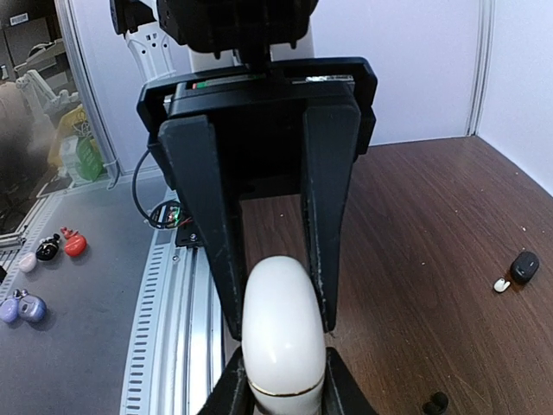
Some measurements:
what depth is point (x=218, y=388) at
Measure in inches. 2.6 in
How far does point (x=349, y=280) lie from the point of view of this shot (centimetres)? 38.1 cm
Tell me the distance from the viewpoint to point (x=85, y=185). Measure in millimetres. 674 mm
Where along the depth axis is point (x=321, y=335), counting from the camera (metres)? 0.069 m
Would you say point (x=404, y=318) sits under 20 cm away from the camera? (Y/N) N
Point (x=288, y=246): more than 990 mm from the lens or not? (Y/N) N
